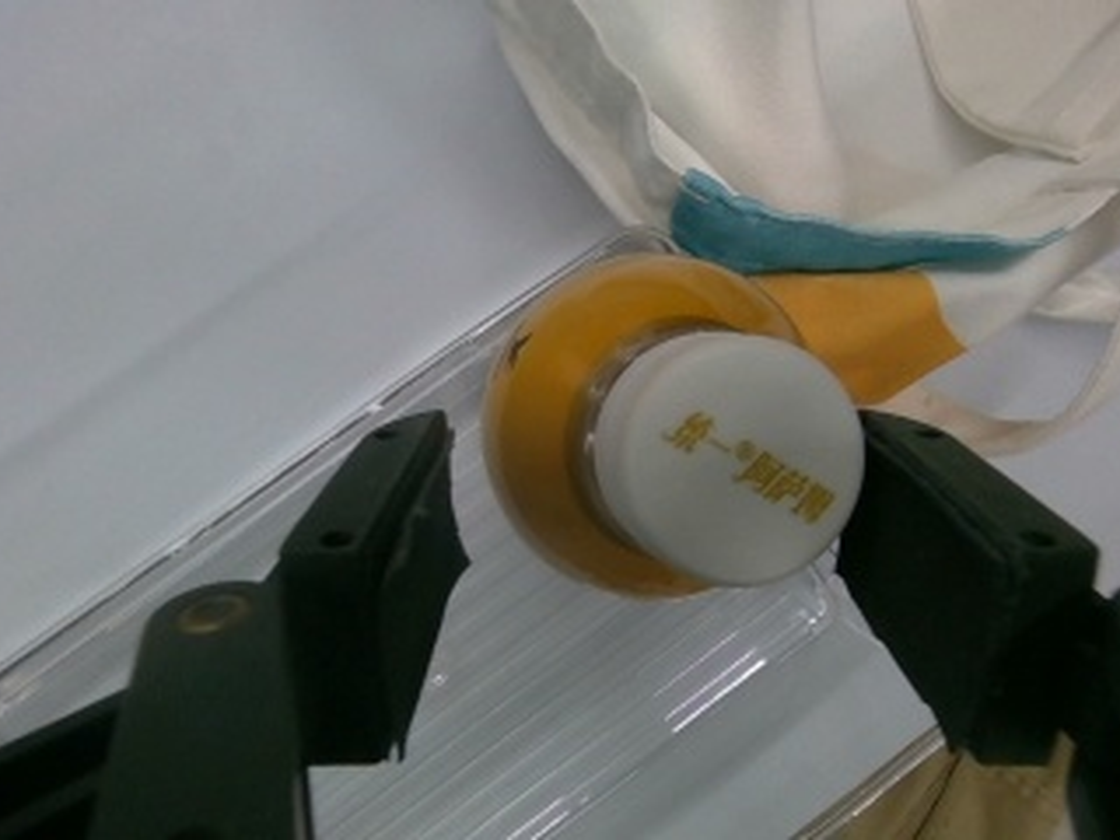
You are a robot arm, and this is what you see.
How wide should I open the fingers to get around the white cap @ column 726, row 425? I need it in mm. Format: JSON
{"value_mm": 27}

